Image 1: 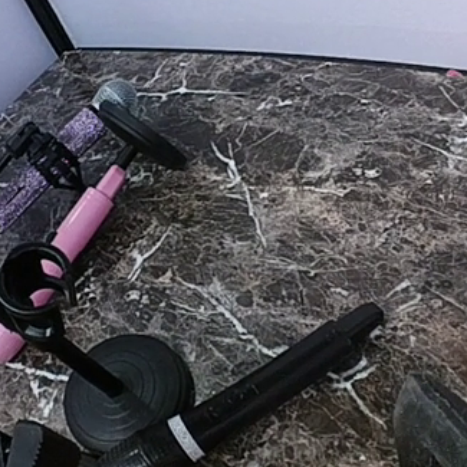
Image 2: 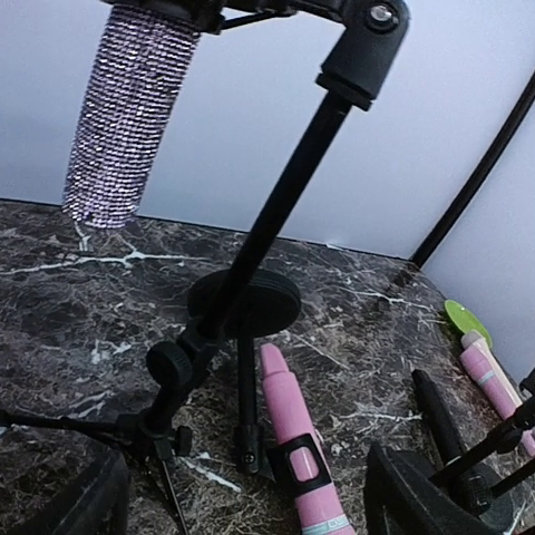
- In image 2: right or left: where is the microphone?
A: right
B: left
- B: left
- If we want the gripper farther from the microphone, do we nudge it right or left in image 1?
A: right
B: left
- A: right
